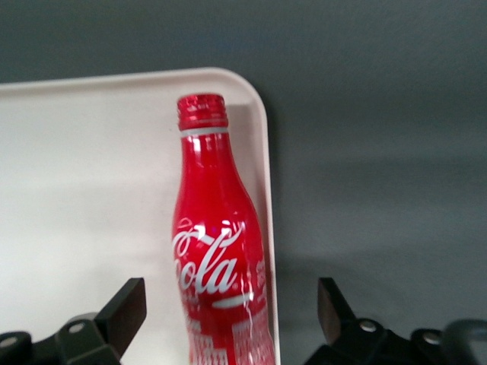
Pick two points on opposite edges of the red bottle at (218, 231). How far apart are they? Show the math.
Physical size ≈ 4.9 cm
Edges: (173, 238), (258, 226)
Size in the image = √((258 − 173)² + (238 − 226)²) = 86 px
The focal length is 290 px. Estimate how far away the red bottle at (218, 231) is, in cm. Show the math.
Distance from the camera = focal length × physical size ÷ size in the image = 290 × 4.9 ÷ 86 = 16.5 cm
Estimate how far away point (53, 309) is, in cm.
21.4
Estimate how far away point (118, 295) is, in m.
0.121
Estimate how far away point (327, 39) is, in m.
0.197
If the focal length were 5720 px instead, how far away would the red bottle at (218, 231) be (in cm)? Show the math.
Distance from the camera = focal length × physical size ÷ size in the image = 5720 × 4.9 ÷ 86 = 325.9 cm
